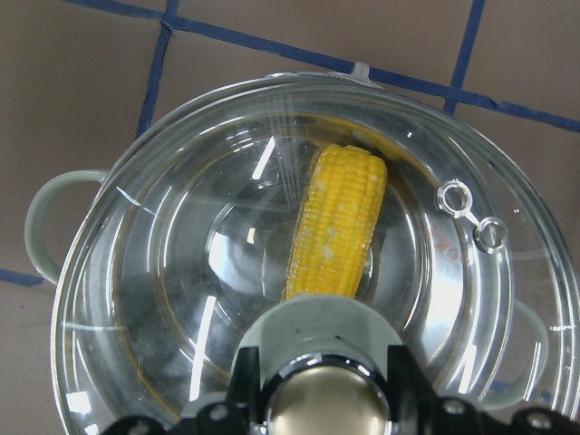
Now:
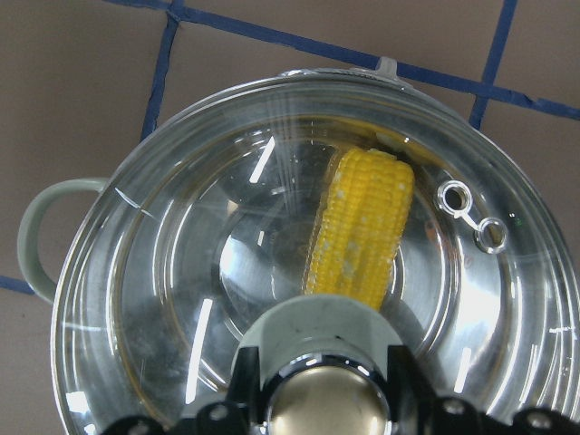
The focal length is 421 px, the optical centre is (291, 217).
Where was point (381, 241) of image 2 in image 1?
[356, 227]
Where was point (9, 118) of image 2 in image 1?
[10, 118]
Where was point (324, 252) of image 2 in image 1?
[306, 238]
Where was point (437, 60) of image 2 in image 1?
[410, 66]
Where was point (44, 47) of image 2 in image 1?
[45, 52]
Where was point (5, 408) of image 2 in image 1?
[4, 396]
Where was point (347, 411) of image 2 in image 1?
moved
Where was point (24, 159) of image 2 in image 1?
[24, 157]
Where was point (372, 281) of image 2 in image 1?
[350, 264]
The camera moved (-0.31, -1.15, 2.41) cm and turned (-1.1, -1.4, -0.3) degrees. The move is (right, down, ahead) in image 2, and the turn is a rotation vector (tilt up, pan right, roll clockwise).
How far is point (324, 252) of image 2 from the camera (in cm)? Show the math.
Match in image 1: (306, 238)
Lens distortion: small
Without the rotation = (306, 238) rotated by (1.1, 1.4, 0.3) degrees = (316, 230)
Shift in y = 230 − 252 = -22 px
Pixels from centre = 230 − 217 = 13 px
Depth = (focal length × move down − pixels from centre × move ahead) / shift = (421 × (-1.15) − 13 × 2.41) / (-22) = (-484.15 − 31.33) / (-22) = -515.48 / (-22) = 23.4 cm
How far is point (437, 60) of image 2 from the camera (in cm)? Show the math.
Match in image 1: (410, 66)
Lens distortion: small
Without the rotation = (410, 66) rotated by (1.1, 1.4, 0.3) degrees = (423, 56)
Shift in x = 423 − 437 = -14 px
Pixels from centre = 423 − 291 = 132 px
Depth = (focal length × move right − pixels from centre × move ahead) / shift = (421 × (-0.31) − 132 × 2.41) / (-14) = (-130.51 − 318.12) / (-14) = -448.63 / (-14) = 32.0 cm
